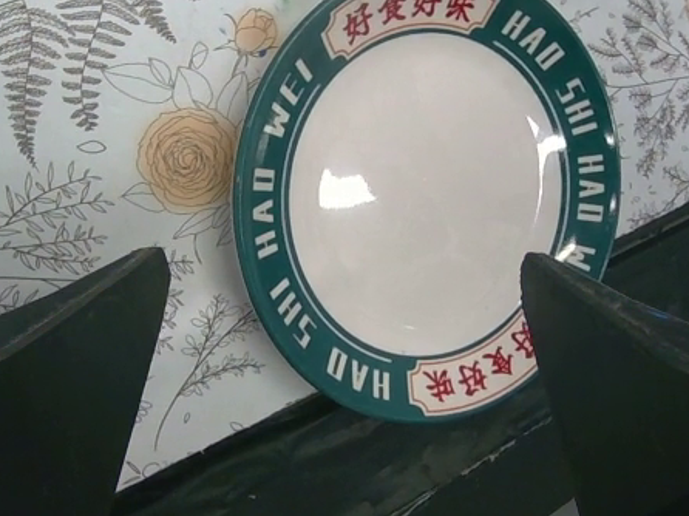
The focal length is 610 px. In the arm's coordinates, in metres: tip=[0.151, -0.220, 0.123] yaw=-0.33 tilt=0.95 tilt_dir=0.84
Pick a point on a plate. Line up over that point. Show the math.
Plate: pixel (427, 141)
Going straight down, the gripper lands at: (238, 236)
Offset right in the image ≈ 0.096 m
Offset up in the image ≈ 0.037 m
Image right, in the arm's axes = (cos(yaw), sin(yaw)) = (cos(-0.33), sin(-0.33)) = (0.946, -0.324)
Image up, in the arm's axes = (-sin(yaw), cos(yaw)) = (0.324, 0.946)
Move = offset right × image right + offset up × image up = 0.096 × (0.946, -0.324) + 0.037 × (0.324, 0.946) = (0.103, 0.004) m
Target = tip + move = (0.151, -0.220) + (0.103, 0.004) = (0.254, -0.216) m
Length of the move = √(0.103² + 0.004²) = 0.103 m
Lined up before moving (within 0.02 m)? 0.103 ≥ 0.02, so no
